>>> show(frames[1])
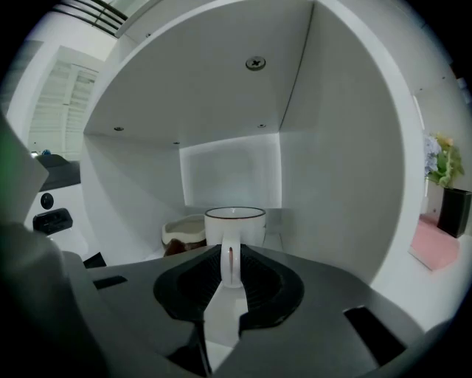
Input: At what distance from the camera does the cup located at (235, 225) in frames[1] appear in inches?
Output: around 5 inches
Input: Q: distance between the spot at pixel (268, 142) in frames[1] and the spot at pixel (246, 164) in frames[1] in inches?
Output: around 3 inches
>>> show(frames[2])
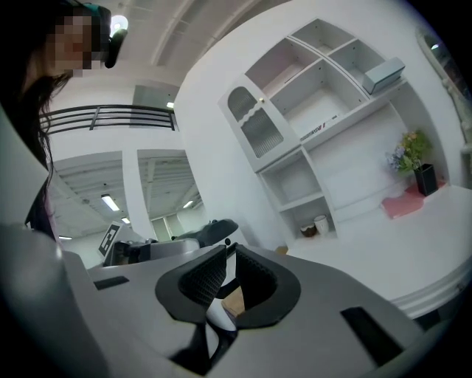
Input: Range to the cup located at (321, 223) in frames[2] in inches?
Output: around 21 inches
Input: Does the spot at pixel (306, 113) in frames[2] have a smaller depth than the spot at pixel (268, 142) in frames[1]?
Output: no
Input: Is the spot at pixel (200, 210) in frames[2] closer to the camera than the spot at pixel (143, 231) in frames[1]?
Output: no
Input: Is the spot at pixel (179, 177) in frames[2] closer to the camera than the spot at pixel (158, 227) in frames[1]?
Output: no
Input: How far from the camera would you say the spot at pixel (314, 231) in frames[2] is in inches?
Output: around 22 inches
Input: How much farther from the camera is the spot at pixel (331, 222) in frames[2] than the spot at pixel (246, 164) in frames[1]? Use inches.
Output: 13 inches
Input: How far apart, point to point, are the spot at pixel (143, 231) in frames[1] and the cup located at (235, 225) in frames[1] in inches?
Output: around 8 inches
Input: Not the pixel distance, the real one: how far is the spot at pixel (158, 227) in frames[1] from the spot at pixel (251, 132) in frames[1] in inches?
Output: around 12 inches
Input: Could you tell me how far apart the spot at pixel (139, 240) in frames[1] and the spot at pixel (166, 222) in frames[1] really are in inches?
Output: around 3 inches
